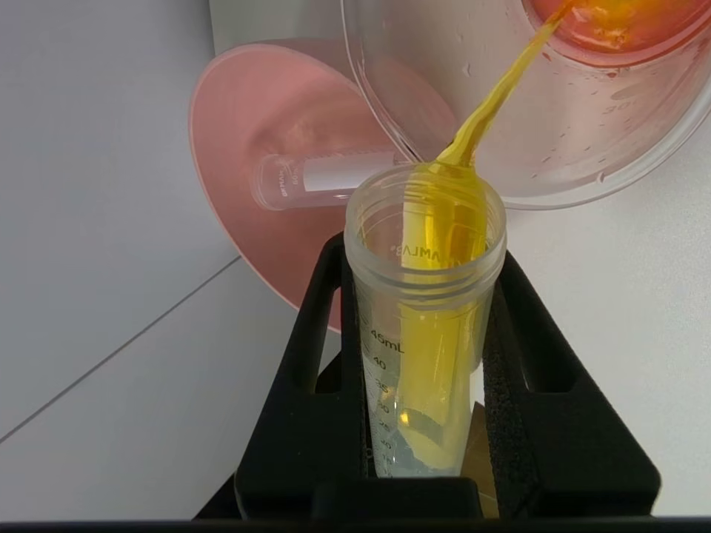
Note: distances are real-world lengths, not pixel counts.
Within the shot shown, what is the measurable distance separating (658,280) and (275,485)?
21.8 cm

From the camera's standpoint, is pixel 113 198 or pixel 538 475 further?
pixel 113 198

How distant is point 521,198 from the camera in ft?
0.37

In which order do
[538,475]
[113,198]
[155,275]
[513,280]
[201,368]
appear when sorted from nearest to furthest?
1. [538,475]
2. [513,280]
3. [113,198]
4. [155,275]
5. [201,368]

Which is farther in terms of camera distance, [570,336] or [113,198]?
[113,198]

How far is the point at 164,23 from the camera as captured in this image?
26.6 centimetres

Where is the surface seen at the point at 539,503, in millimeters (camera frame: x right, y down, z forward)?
(25, 32, 63)

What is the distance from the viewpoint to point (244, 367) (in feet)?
1.86

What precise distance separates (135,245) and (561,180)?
297 mm

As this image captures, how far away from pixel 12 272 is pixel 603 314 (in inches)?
12.64

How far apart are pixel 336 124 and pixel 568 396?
0.21 metres

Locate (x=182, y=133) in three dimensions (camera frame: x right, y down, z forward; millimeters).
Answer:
(-113, -87, 316)

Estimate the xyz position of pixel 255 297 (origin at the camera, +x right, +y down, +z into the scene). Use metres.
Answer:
(-0.104, 0.033, 0.506)

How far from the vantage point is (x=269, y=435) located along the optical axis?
0.07 metres

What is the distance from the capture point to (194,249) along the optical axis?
38.5cm

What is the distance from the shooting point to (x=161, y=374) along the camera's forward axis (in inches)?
17.12

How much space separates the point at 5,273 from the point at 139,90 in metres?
0.12

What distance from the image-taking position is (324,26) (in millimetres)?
246

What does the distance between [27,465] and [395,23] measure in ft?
1.28

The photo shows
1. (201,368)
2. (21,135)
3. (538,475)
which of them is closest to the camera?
(538,475)

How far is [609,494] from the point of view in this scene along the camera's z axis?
61mm

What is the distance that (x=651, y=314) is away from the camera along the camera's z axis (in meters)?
0.23
